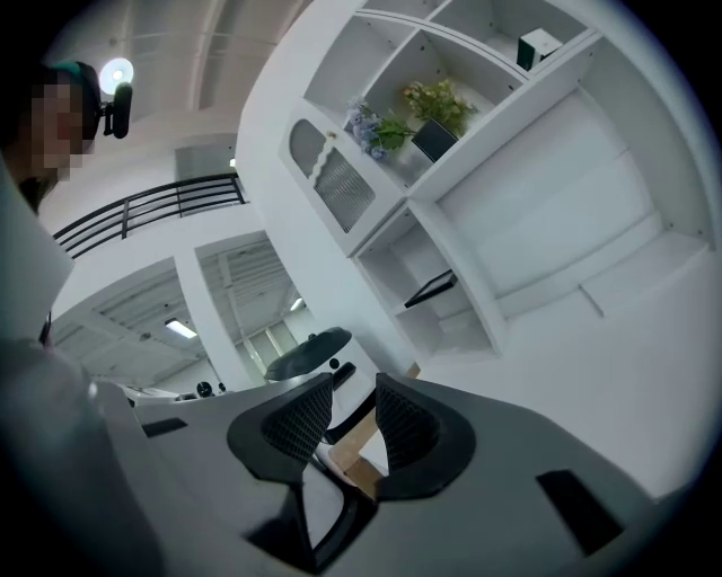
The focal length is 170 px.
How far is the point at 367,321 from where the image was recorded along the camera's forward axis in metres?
1.101

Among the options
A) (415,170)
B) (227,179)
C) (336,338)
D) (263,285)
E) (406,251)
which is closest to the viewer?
(415,170)

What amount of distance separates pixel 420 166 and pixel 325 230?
2.238 ft

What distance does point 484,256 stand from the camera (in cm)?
52.3

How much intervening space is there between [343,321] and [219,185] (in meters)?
2.548

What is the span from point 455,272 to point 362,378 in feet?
2.356

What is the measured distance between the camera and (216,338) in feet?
3.611

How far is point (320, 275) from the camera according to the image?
49.97 inches

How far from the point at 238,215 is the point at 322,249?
1.343 meters

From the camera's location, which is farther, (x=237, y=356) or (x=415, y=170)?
(x=237, y=356)

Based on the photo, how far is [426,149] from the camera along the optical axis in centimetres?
35.6

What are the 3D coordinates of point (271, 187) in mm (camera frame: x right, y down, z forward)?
(-809, -923, 1316)

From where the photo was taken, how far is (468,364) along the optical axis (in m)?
0.447

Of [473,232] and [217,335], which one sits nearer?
[473,232]

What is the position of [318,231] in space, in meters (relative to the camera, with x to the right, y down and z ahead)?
(-0.279, -0.386, 1.099)

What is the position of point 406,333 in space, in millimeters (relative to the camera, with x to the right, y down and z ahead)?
(167, 160, 587)

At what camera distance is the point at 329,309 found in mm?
1375

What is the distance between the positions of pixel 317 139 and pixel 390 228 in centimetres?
43.1

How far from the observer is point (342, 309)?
4.091 ft

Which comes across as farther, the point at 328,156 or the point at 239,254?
the point at 239,254

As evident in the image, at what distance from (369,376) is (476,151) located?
1.032 m

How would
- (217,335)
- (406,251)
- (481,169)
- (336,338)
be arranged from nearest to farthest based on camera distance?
(481,169), (406,251), (336,338), (217,335)

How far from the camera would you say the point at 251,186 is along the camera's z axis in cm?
163.7
